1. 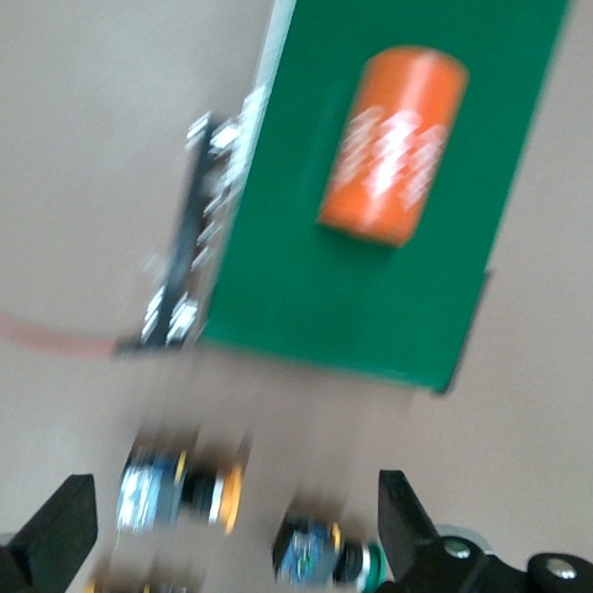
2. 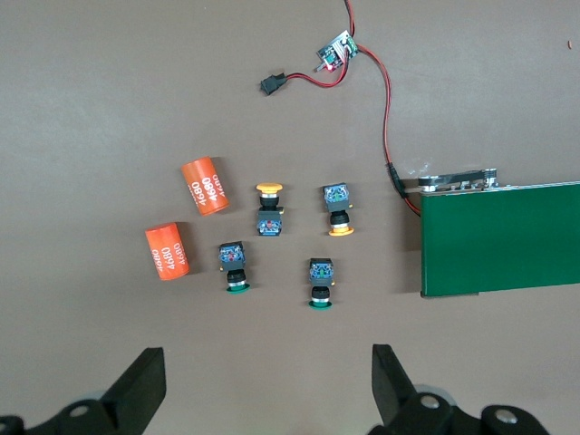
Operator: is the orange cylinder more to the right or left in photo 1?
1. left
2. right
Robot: 2.
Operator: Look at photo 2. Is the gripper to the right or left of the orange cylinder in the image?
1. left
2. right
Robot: 2.
